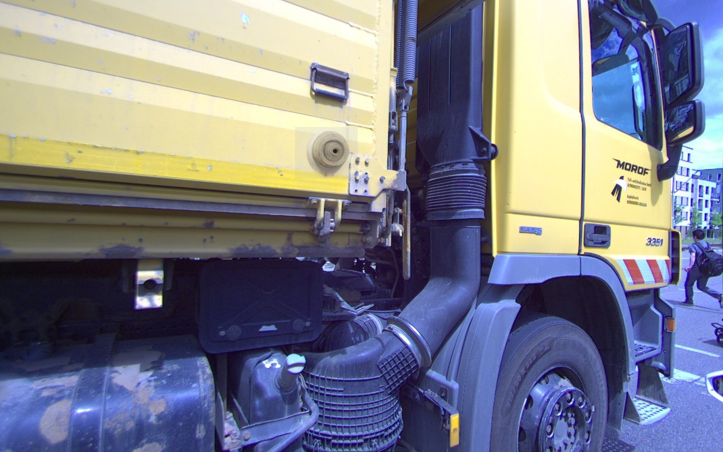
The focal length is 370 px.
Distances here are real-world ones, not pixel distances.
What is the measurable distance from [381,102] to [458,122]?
612 millimetres

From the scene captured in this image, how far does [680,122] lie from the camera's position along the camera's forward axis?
2.25m

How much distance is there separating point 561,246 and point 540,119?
642 mm

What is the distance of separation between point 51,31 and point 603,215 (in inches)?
95.0

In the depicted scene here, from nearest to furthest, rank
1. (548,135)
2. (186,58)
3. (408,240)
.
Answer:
(186,58), (548,135), (408,240)

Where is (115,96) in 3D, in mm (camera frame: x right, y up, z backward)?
(-756, 383, -1124)

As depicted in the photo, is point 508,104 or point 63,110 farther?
point 508,104

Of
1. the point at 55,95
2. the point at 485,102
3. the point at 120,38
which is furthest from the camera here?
the point at 485,102

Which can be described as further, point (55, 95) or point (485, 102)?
point (485, 102)

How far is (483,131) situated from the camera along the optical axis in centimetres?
155

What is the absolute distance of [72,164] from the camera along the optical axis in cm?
105

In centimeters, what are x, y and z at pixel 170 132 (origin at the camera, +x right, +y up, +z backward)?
(-65, 31, -123)

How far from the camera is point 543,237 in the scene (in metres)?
1.76

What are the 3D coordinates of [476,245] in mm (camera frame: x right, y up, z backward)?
(529, -75, -1748)

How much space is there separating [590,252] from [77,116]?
224 cm

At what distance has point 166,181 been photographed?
122 centimetres

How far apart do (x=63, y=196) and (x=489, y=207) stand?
1515 mm

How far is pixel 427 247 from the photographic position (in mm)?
1758

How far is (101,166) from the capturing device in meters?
1.10

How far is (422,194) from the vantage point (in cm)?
175

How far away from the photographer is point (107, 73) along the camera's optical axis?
1.11 meters

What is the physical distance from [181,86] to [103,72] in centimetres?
22

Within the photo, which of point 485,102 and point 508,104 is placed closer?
point 508,104
